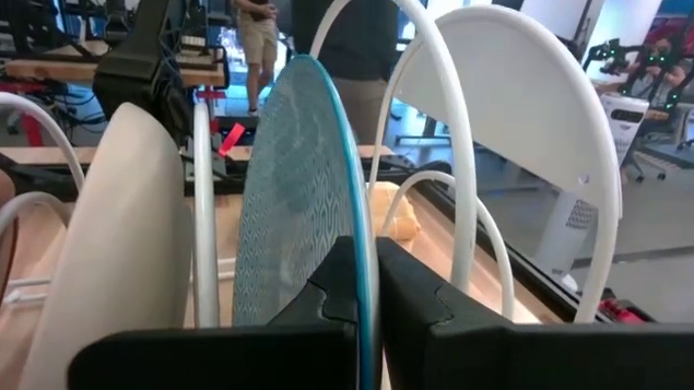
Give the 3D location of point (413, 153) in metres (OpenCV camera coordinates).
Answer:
(0.607, -0.380, 3.252)

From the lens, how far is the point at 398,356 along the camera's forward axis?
0.247 ft

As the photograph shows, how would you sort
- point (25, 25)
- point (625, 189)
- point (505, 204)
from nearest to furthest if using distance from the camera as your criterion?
point (25, 25)
point (505, 204)
point (625, 189)

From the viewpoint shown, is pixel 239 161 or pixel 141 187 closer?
pixel 141 187

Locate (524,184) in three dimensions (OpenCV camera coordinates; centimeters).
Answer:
(146.0, -9.1, 292.9)

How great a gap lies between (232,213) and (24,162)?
11.85 inches

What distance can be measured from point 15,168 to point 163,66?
0.21 meters

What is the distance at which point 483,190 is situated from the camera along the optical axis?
273.3cm

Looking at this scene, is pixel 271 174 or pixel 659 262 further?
pixel 659 262

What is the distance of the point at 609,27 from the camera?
133.39 inches

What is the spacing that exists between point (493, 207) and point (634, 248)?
2.785 feet

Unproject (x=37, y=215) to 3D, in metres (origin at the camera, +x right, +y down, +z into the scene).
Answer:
(-0.340, 0.023, 0.385)

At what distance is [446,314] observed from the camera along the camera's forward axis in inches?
2.47

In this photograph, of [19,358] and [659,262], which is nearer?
[19,358]

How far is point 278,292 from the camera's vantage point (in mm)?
161

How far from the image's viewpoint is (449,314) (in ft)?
0.21

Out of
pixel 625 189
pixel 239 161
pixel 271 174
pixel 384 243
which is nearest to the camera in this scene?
pixel 384 243

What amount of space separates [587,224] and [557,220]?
0.386 feet

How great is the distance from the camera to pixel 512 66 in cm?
14.7

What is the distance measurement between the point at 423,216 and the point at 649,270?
2.24 metres

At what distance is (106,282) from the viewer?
79 millimetres

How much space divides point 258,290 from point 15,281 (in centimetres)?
25.7

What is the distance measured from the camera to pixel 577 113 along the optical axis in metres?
0.13
